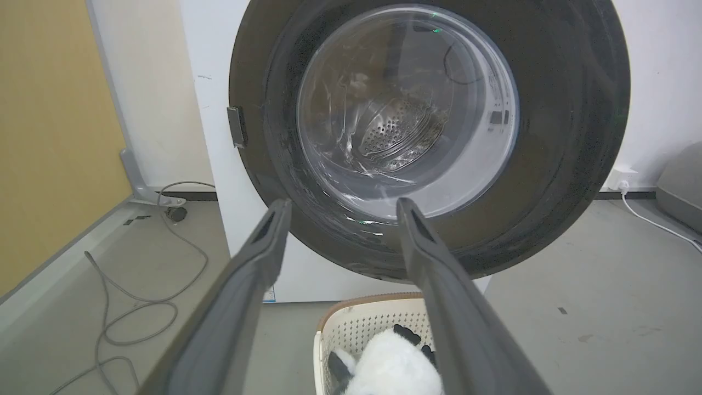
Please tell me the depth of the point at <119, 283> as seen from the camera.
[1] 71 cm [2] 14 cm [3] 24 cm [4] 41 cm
[1] 71 cm
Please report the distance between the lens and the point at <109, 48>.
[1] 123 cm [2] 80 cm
[2] 80 cm
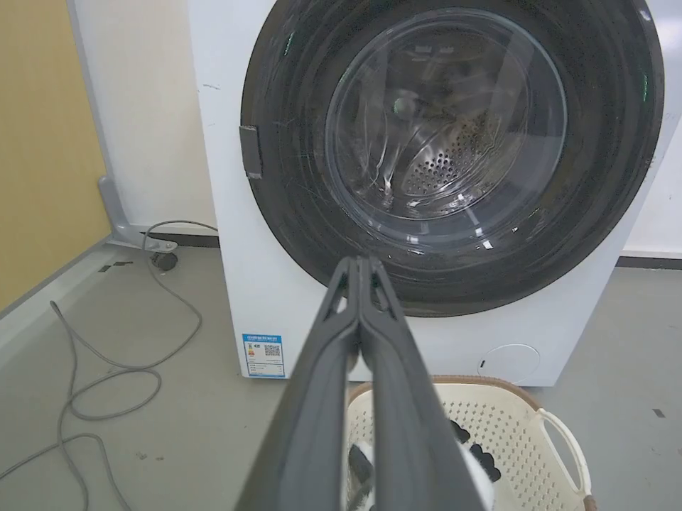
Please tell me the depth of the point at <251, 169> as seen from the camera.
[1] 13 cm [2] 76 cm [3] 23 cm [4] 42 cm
[4] 42 cm
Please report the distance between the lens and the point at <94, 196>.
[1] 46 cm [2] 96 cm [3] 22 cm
[2] 96 cm
